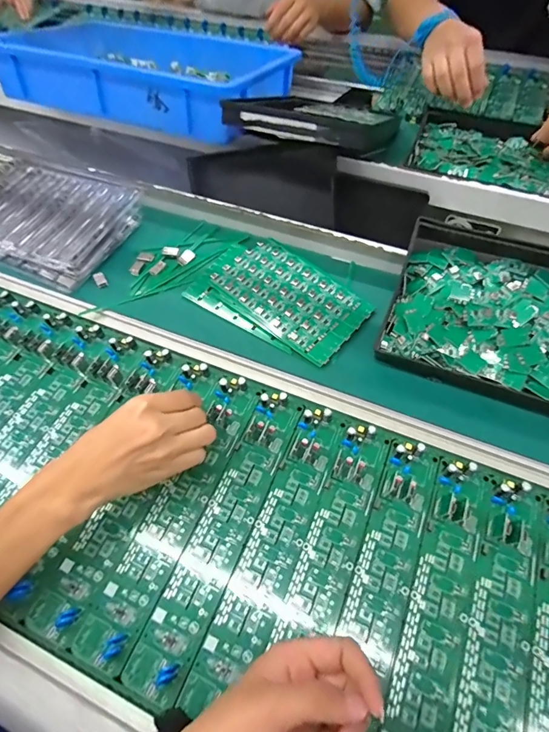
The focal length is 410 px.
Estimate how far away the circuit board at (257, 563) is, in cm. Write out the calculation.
Endpoints: (326, 410), (195, 715)
Physical span ≈ 29.7 cm
Span in pixels = sqrt((326 - 195)^2 + (715 - 410)^2) = 332 px
Distance = focal length * physical span / span in pixels = 410 * 29.7 / 332 = 36.7 cm
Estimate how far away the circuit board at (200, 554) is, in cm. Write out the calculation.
Endpoints: (274, 394), (138, 703)
Physical span ≈ 30.6 cm
Span in pixels = sqrt((274 - 138)^2 + (703 - 394)^2) = 338 px
Distance = focal length * physical span / span in pixels = 410 * 30.6 / 338 = 37.1 cm
